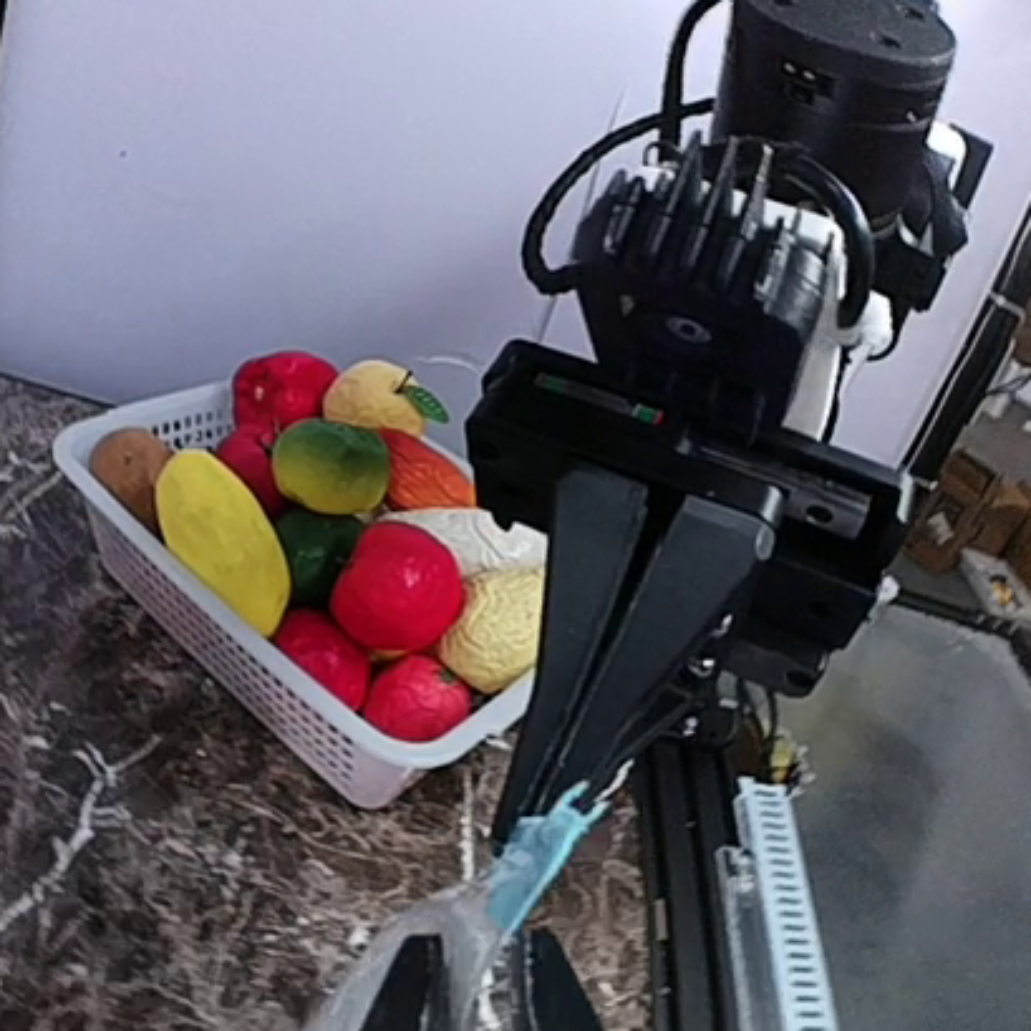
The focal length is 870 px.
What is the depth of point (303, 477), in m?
0.518
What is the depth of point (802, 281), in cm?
10.7
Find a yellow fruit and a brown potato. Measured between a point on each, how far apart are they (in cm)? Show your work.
Yellow fruit: pixel (220, 535), depth ~ 46.9 cm
Brown potato: pixel (132, 455), depth ~ 52.8 cm
Difference across the image ~ 9.2 cm
Depth difference = 52.8 - 46.9 = 5.9 cm
Total distance = sqrt(difference across the image**2 + depth difference**2) = sqrt(9.2**2 + 5.9**2) = 10.9 cm
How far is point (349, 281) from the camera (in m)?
0.778
